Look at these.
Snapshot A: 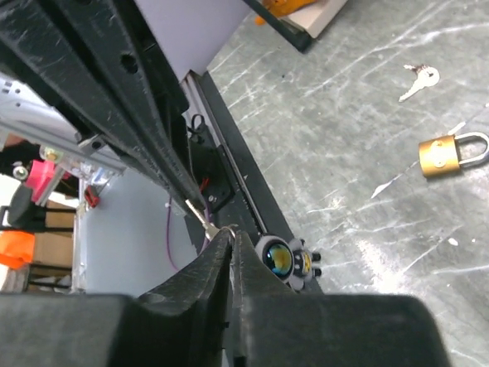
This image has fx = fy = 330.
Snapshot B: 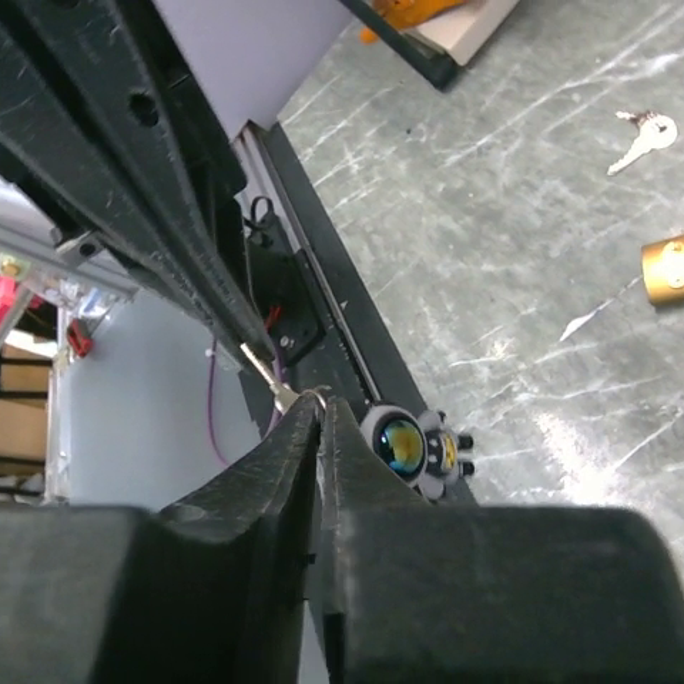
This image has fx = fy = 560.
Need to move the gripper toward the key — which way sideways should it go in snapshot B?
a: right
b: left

a

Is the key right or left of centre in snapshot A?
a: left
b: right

b

